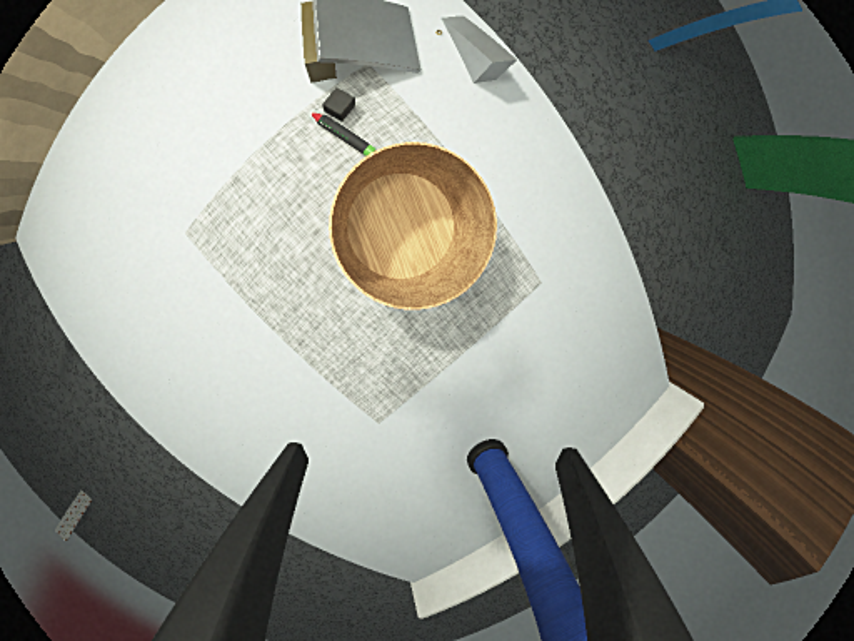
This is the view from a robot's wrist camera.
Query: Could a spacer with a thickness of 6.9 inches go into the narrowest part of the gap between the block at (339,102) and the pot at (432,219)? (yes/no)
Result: No
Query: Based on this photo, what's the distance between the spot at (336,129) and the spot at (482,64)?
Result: 9.3 inches
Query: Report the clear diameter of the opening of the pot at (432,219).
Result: 7.1 inches
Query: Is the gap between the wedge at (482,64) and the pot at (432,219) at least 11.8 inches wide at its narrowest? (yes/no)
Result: No
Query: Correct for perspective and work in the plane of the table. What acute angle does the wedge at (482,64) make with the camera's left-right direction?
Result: 69°
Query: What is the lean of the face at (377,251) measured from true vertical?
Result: 90°
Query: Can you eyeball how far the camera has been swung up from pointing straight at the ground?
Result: 21°
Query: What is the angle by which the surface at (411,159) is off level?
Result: 86°
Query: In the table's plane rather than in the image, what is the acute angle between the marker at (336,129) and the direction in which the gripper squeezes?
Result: 37°
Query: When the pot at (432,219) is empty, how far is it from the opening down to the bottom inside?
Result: 5.1 inches
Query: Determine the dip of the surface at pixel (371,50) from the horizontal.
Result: 28°
